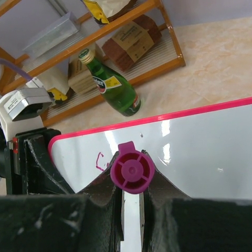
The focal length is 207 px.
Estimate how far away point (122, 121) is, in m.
0.519
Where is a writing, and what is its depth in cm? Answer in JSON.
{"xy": [98, 162], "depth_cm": 24.1}
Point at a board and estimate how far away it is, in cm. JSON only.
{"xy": [224, 151], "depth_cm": 17.9}
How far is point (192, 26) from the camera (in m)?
0.572
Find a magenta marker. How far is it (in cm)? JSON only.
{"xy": [132, 170], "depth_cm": 7.9}
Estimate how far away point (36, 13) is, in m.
0.698
